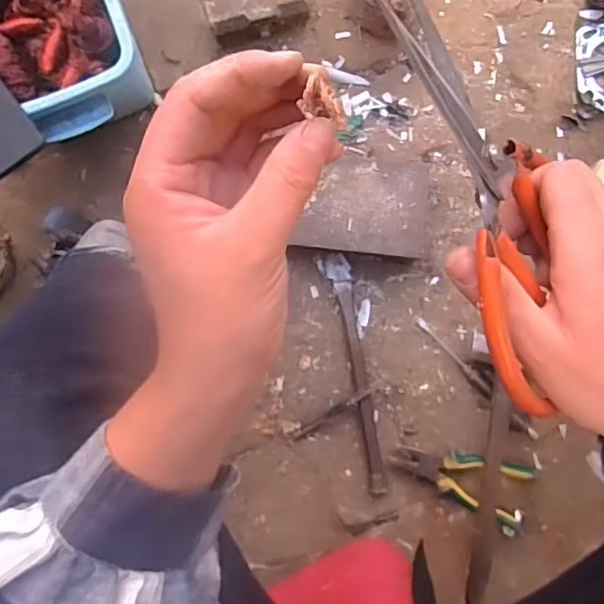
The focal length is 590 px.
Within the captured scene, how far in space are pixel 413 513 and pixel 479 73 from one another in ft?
1.902

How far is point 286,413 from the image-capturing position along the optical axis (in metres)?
0.789

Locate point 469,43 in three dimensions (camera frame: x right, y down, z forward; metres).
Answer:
(0.224, -0.346, 0.740)

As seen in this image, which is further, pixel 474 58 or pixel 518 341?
pixel 474 58

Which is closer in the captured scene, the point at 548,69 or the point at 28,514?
the point at 28,514

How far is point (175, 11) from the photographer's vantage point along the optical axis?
78.9 cm

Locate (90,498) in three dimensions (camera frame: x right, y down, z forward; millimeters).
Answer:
(-85, 79, 264)

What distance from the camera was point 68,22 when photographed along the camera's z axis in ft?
2.244

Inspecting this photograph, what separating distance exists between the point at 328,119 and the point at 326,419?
1.963 feet

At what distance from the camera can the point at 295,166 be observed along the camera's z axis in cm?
22.2

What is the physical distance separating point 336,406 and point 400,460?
4.30 inches

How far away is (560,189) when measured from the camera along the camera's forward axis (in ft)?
0.819

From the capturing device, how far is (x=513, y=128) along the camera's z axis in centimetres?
74.5

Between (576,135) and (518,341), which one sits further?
(576,135)

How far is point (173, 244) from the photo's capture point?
0.229 meters

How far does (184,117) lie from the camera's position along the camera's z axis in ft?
0.727

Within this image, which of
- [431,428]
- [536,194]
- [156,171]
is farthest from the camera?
[431,428]

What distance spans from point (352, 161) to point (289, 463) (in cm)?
39.4

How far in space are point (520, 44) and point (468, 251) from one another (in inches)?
24.80

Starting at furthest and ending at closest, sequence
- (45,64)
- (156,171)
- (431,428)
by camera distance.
1. (431,428)
2. (45,64)
3. (156,171)

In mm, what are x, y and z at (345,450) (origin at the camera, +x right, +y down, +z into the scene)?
(59, 189, 778)

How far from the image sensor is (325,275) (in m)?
0.777

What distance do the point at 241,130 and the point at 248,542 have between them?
653mm
